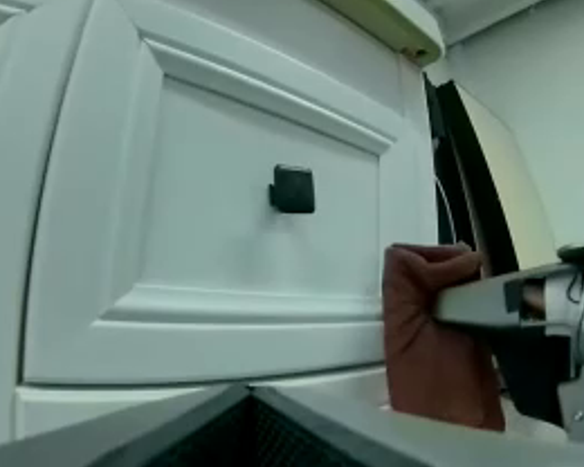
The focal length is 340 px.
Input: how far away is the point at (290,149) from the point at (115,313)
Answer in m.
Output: About 0.156 meters, straight-line.
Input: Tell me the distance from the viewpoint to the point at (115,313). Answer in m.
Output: I'd estimate 0.148 meters.
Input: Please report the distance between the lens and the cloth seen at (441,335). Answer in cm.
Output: Its depth is about 23.1 centimeters.
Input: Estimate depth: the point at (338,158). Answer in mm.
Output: It's about 262 millimeters away.
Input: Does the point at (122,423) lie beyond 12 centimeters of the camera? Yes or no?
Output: no
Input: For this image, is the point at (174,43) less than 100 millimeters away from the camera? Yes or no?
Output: no
